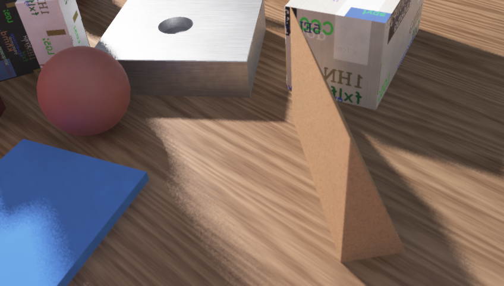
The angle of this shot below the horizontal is 41°.
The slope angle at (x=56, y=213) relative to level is 0°.
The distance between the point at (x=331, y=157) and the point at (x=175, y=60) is 15 cm.
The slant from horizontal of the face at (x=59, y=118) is 90°.
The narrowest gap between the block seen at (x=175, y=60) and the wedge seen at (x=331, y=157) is 4 cm.
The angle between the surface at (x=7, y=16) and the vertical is 0°.
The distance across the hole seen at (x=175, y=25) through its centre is 3 cm.
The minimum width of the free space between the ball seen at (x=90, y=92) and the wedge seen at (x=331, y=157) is 10 cm.
